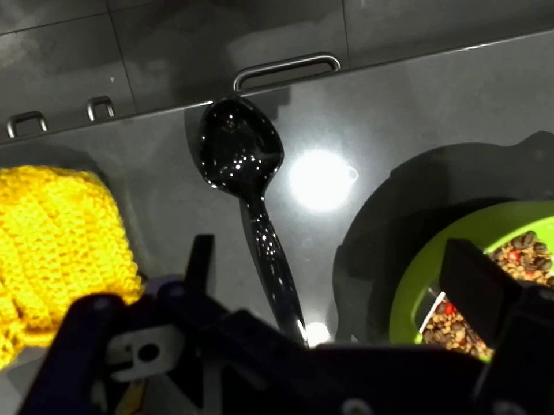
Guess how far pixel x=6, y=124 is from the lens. 104.2 cm
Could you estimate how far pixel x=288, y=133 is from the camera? 29.8 cm
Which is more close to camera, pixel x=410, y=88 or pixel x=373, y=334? Pixel x=410, y=88
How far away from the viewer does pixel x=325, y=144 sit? 30.5 cm
